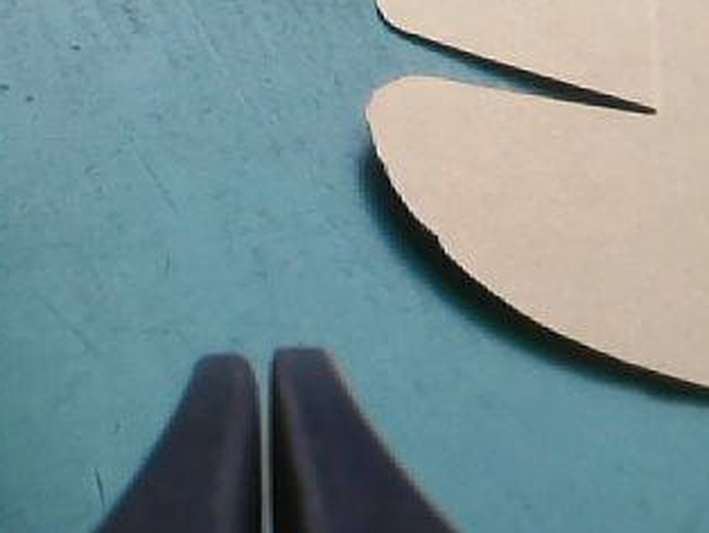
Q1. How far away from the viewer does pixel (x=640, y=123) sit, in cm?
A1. ~38.2cm

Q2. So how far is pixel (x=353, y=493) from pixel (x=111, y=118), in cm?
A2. ~29.3cm

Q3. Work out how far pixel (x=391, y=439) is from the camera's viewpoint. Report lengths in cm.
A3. ~30.5cm

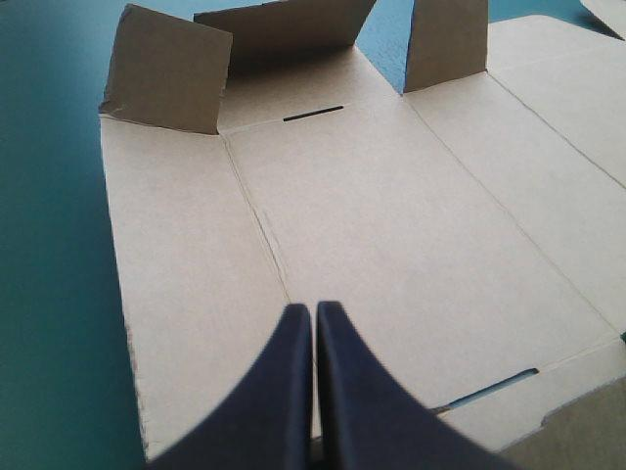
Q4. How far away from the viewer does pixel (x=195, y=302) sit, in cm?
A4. ~31.2cm

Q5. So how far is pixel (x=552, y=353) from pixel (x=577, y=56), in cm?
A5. ~37.3cm

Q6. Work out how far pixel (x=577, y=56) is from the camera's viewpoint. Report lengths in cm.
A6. ~52.6cm

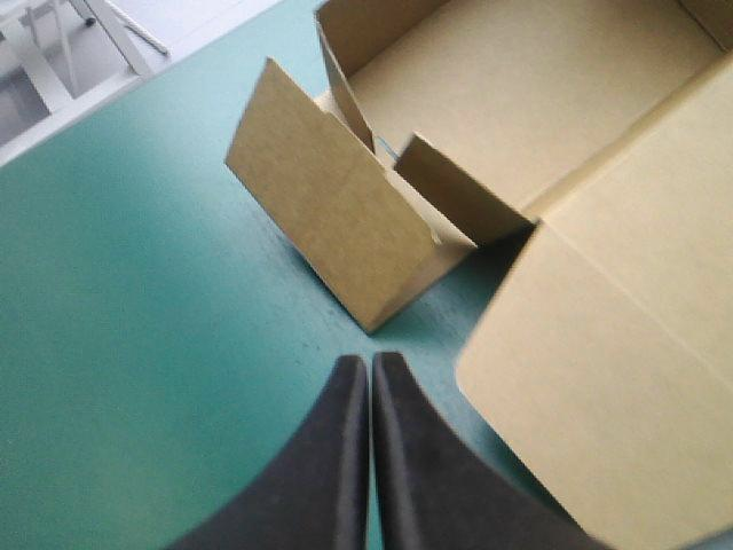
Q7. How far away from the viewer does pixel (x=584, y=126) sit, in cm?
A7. ~45.5cm

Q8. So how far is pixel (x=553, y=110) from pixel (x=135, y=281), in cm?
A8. ~38.3cm

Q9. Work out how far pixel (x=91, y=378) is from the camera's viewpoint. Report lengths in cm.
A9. ~44.4cm

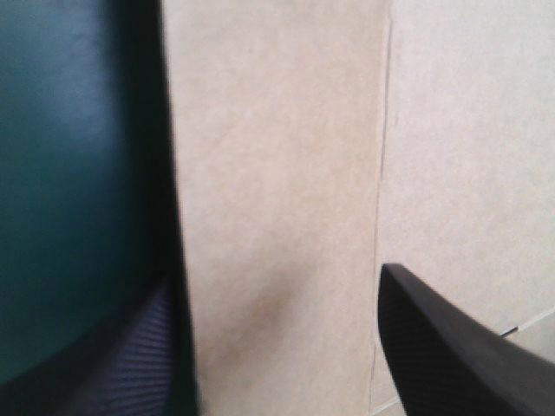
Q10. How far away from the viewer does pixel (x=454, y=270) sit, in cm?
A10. ~22.0cm

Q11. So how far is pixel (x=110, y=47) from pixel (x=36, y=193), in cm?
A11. ~4.5cm

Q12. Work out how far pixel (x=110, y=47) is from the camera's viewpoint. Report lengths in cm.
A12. ~11.8cm

